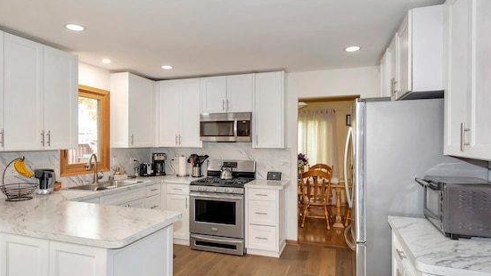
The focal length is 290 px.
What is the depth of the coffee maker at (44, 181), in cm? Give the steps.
Edge pixels: (44, 168), (44, 194)
Actual size ≈ 25.5 cm
Size in the image = 194 − 168 = 26 px
Distance = focal length × actual size / size in the image = 290 × 25.5 / 26 = 284.4 cm
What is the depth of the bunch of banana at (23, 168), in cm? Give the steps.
Edge pixels: (17, 158), (30, 178)
Actual size ≈ 22.2 cm
Size in the image = √((30 − 17)² + (178 − 158)²) = 24 px
Distance = focal length × actual size / size in the image = 290 × 22.2 / 24 = 268.2 cm
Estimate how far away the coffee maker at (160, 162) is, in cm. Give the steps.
Edge pixels: (159, 152), (159, 175)
Actual size ≈ 36.6 cm
Size in the image = 175 − 152 = 23 px
Distance = focal length × actual size / size in the image = 290 × 36.6 / 23 = 461.5 cm
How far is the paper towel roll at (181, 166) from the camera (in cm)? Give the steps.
Edge pixels: (182, 155), (182, 176)
Actual size ≈ 33.5 cm
Size in the image = 176 − 155 = 21 px
Distance = focal length × actual size / size in the image = 290 × 33.5 / 21 = 462.6 cm
